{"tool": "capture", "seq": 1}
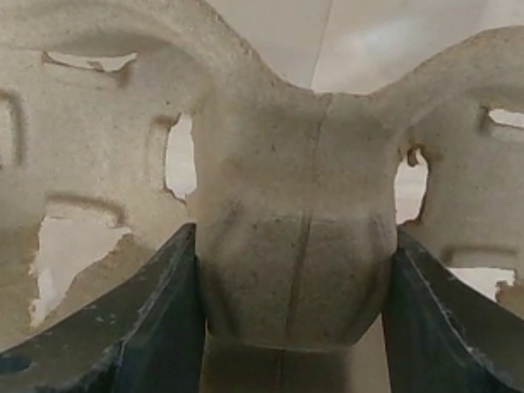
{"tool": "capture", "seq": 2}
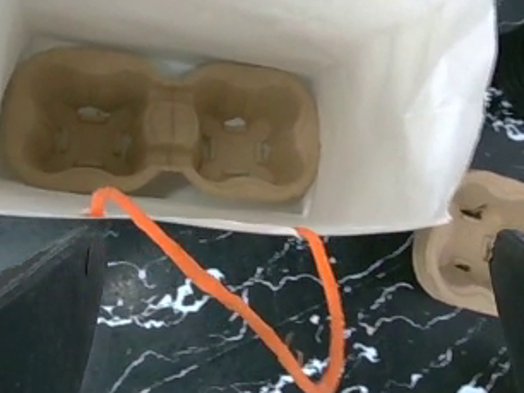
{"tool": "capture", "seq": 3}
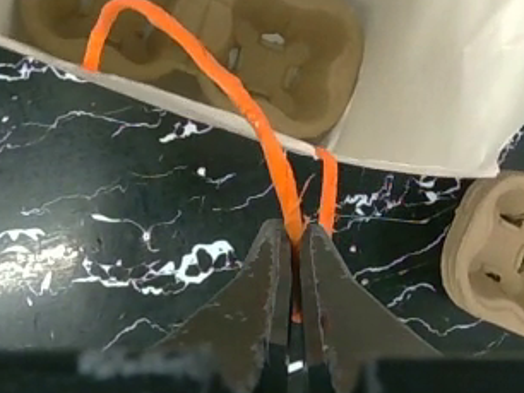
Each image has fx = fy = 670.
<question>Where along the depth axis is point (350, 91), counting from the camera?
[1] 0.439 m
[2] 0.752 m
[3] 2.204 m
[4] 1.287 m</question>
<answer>1</answer>
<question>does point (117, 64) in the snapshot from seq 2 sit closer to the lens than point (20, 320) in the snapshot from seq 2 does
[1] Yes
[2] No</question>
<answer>2</answer>
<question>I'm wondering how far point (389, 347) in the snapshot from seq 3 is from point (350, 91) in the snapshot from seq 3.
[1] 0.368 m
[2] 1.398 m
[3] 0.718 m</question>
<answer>1</answer>
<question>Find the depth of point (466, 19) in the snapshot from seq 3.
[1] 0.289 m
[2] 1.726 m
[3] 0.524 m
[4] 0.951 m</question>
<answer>1</answer>
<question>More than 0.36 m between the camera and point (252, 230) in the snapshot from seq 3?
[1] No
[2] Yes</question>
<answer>2</answer>
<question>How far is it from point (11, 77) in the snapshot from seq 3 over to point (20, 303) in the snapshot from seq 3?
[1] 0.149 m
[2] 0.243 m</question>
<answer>1</answer>
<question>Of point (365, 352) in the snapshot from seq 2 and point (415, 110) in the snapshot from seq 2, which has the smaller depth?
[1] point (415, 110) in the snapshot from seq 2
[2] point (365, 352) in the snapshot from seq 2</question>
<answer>1</answer>
